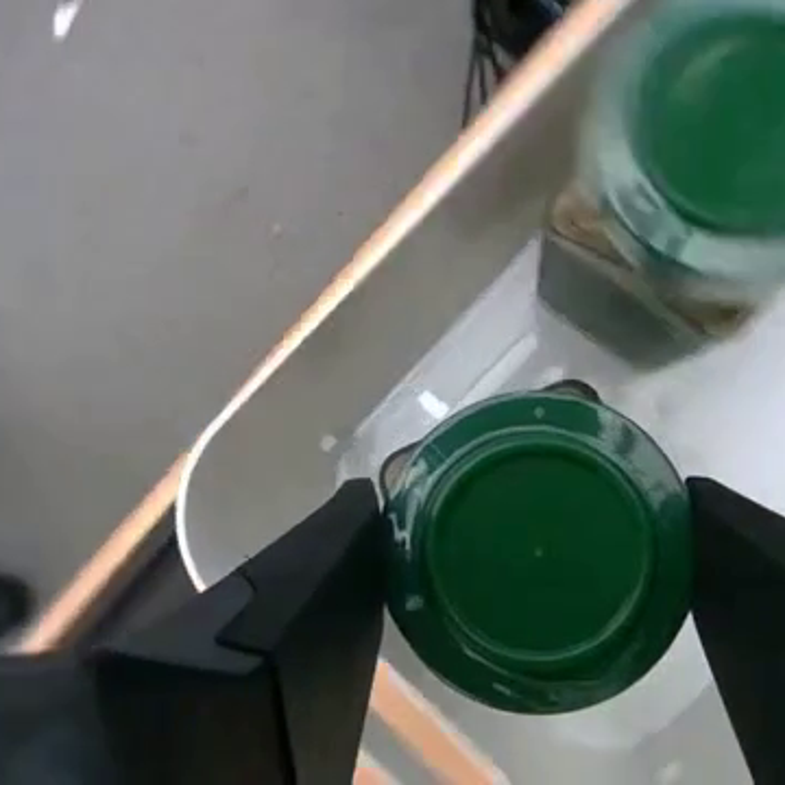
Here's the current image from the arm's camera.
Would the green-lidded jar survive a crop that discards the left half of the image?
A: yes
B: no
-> A: yes
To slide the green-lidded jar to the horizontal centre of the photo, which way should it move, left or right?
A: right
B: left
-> B: left
